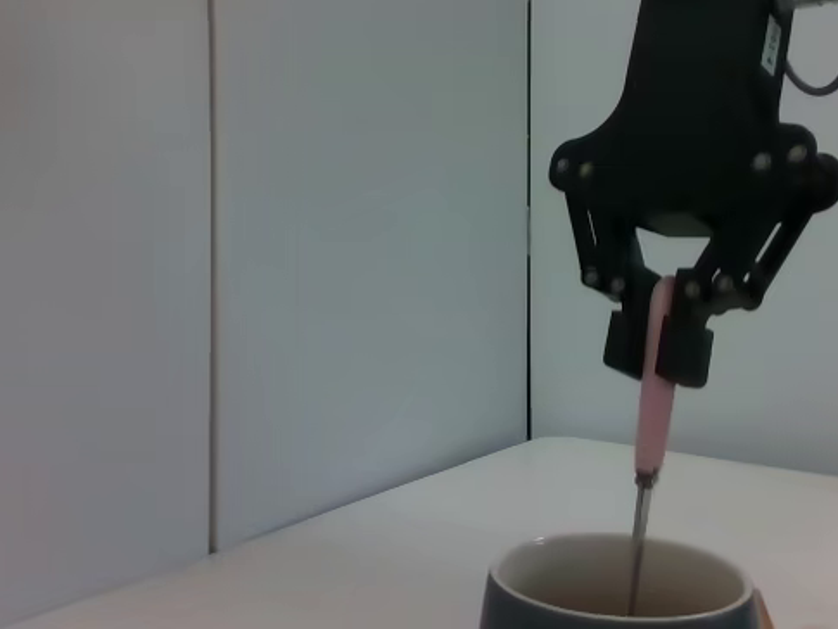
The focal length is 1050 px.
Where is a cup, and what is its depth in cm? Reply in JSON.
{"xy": [564, 581], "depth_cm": 34.0}
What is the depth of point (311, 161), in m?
0.675
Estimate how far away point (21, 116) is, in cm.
49.9
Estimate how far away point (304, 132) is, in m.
0.668
